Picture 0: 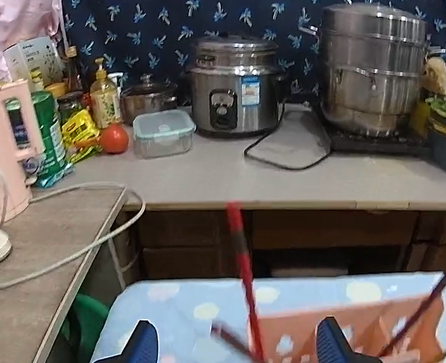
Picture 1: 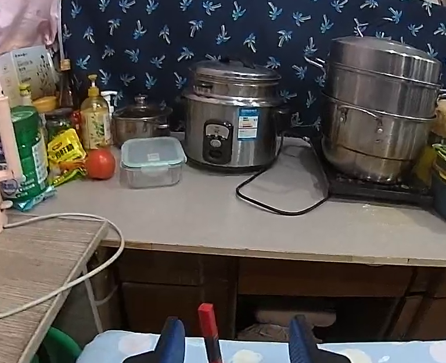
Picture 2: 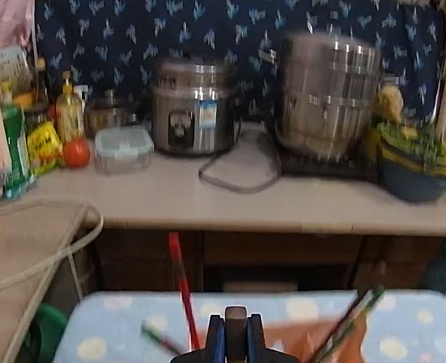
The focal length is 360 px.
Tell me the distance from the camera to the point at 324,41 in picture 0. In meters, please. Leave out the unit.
0.830
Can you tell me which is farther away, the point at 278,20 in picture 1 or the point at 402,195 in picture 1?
point at 278,20 in picture 1
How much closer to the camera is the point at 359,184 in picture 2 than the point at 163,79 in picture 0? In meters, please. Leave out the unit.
0.286
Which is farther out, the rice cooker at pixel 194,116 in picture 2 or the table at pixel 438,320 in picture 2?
rice cooker
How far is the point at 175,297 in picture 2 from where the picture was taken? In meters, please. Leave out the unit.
0.565
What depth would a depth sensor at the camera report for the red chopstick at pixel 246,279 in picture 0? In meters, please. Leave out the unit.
0.267
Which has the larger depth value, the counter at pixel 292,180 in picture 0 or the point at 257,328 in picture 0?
counter at pixel 292,180 in picture 0
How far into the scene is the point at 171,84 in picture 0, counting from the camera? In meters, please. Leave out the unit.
1.105
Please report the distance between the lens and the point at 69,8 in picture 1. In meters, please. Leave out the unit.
1.013
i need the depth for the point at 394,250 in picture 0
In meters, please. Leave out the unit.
0.940
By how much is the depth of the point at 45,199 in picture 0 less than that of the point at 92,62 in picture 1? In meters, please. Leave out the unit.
0.435
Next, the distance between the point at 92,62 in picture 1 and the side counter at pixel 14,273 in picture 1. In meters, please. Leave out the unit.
0.838
